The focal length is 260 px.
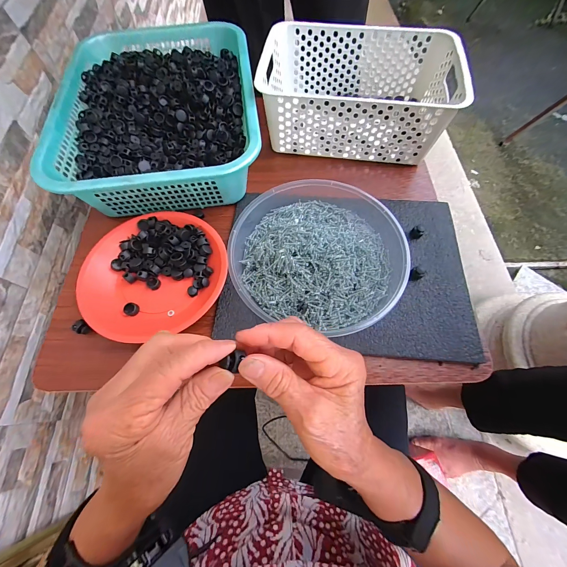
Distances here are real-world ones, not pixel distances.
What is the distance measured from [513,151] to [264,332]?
167.6 centimetres

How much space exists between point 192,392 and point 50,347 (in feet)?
0.993

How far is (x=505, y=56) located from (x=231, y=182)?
2259mm

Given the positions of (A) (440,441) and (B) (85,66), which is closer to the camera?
(B) (85,66)

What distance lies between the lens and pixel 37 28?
18.30 inches

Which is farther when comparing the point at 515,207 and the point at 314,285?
the point at 515,207

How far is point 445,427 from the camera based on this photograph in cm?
75.5

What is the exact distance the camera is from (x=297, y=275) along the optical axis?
13.07 inches

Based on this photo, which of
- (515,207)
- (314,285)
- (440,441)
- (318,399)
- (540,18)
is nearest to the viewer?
(318,399)

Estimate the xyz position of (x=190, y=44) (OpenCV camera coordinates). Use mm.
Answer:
(-178, -456, 495)

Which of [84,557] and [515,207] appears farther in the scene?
[515,207]

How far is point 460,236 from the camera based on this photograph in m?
1.012

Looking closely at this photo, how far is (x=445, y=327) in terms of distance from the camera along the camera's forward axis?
0.333m

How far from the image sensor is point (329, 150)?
0.452 m

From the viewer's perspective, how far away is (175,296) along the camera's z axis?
0.365 m

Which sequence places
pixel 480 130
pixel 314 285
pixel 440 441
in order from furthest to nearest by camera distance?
pixel 480 130, pixel 440 441, pixel 314 285

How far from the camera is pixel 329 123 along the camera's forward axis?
405 millimetres

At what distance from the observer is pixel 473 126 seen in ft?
4.280

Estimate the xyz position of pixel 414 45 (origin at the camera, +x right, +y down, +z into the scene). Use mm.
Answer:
(222, -404, 441)

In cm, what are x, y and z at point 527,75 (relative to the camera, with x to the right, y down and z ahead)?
(141.8, -120.7, 151.0)

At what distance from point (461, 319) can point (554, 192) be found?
1320 mm

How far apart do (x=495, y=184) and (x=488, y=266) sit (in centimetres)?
51.5

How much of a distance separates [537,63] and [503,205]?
3.771ft
